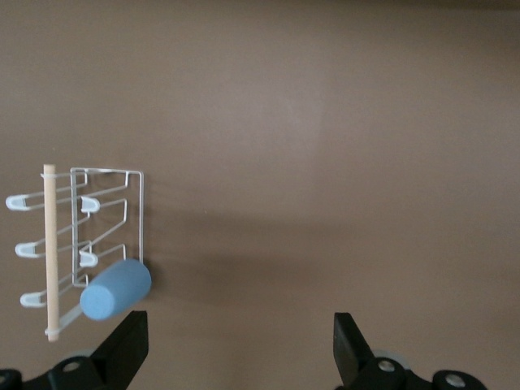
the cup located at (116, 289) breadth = 7.0 centimetres
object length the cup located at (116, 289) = 12.8 centimetres
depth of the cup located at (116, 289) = 47.8 centimetres
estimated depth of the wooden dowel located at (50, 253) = 43.4 centimetres
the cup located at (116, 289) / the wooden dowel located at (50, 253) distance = 10.5 centimetres
